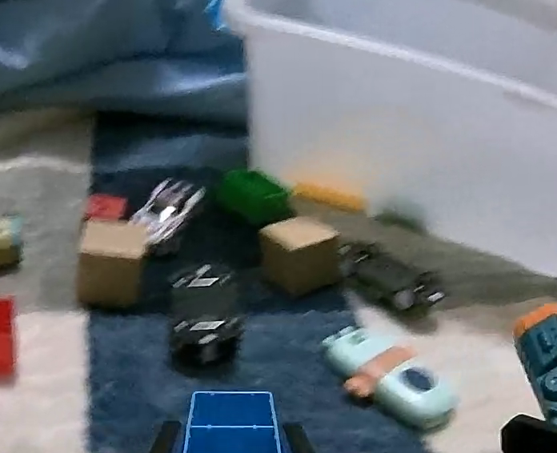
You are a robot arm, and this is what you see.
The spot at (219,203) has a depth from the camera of 0.363 meters.
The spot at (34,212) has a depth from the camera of 0.316 meters.
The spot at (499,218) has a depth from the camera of 0.357 meters.
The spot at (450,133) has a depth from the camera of 0.322 meters.
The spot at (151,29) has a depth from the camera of 0.402 meters.
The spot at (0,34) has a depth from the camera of 0.357 meters.
